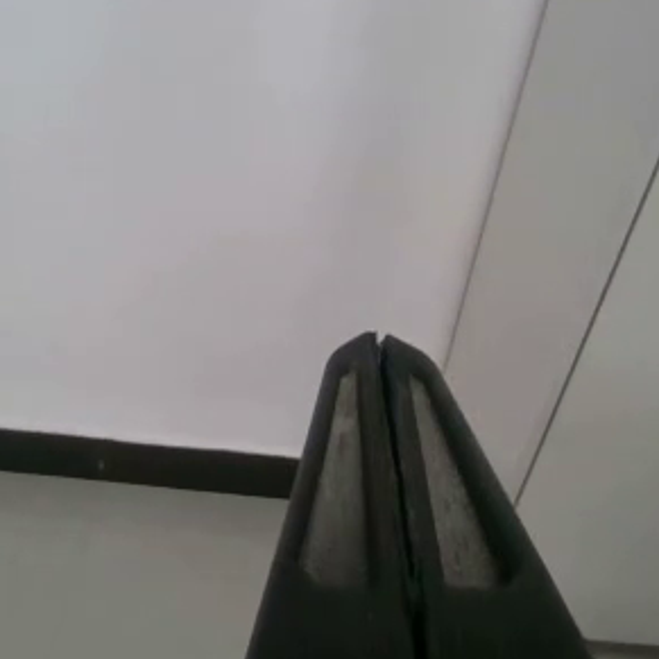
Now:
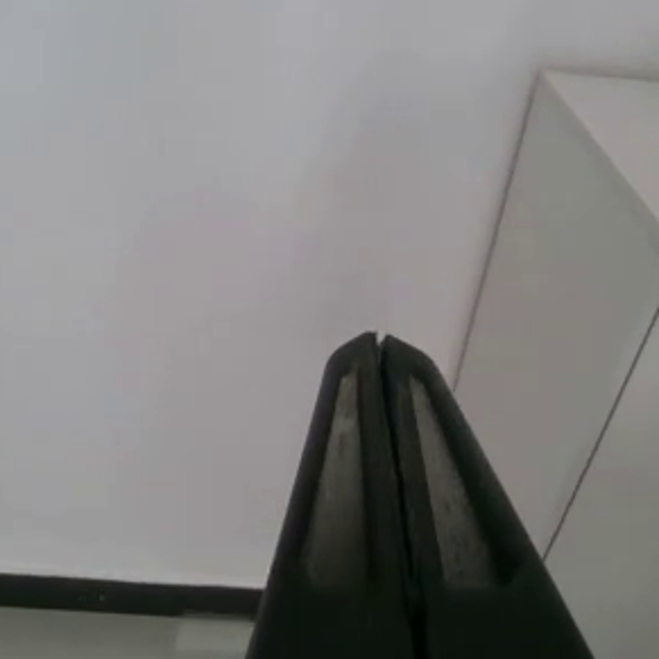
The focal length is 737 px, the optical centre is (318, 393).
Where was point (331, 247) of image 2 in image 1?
[360, 25]
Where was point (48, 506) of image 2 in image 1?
[49, 345]
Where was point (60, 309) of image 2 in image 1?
[68, 95]
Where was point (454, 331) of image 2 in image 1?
[487, 134]
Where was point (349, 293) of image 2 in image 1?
[377, 82]
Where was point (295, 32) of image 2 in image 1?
out of view
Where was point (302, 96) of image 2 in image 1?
out of view
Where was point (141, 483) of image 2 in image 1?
[148, 319]
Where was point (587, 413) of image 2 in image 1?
[656, 72]
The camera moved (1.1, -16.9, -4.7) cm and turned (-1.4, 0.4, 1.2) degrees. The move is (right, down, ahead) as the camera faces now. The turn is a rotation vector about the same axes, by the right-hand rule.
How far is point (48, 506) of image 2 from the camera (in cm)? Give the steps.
Same point in image 1: (49, 345)
Lens distortion: small
Without the rotation = (49, 345) rotated by (1.4, -0.4, -1.2) degrees = (42, 332)
Shift in y = 332 - 506 = -174 px
Pixels from centre = 332 - 393 = -61 px
Depth = (focal length * move down - pixels from centre * move ahead) / shift = (737 * (-16.9) - (-61) * (-4.7)) / (-174) = (-12455.3 - 286.7) / (-174) = -12742 / (-174) = 73.2 cm
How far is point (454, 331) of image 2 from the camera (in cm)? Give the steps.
Same point in image 1: (487, 134)
Lens distortion: small
Without the rotation = (487, 134) rotated by (1.4, -0.4, -1.2) degrees = (477, 111)
Shift in y = 111 - 331 = -220 px
Pixels from centre = 111 - 393 = -282 px
Depth = (focal length * move down - pixels from centre * move ahead) / shift = (737 * (-16.9) - (-282) * (-4.7)) / (-220) = (-12455.3 - 1325.4) / (-220) = -13780.7 / (-220) = 62.6 cm
